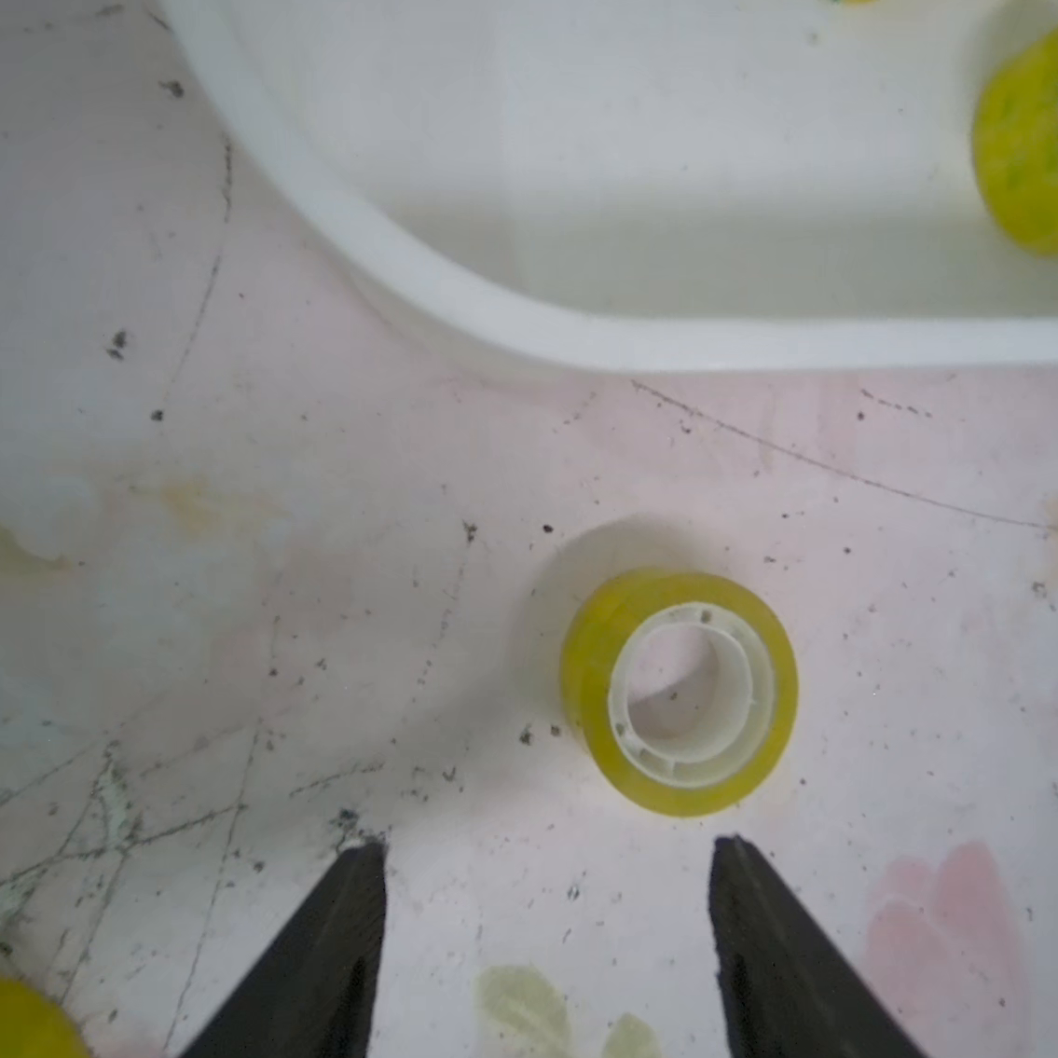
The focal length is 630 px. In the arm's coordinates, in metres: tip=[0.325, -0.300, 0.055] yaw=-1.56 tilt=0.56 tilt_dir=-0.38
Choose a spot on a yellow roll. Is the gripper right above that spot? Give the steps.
Yellow roll: pixel (686, 776)
Going straight down, the gripper lands at: (507, 788)
Error right in the picture: about 0.033 m
Error up in the picture: about 0.005 m
Picture right, in the arm's axes = (cos(yaw), sin(yaw)) = (cos(-1.56), sin(-1.56)) = (0.011, -1.000)
Picture up, in the arm's axes = (-sin(yaw), cos(yaw)) = (1.000, 0.011)
Move = error right * picture right + error up * picture up = 0.033 * (0.011, -1.000) + 0.005 * (1.000, 0.011) = (0.005, -0.033) m
Goal = tip + move = (0.325, -0.300) + (0.005, -0.033) = (0.330, -0.333) m
Length of the move = sqrt(0.005^2 + (-0.033)^2) = 0.033 m
Lined up (within 0.02 m)? 0.033 >= 0.02, so no
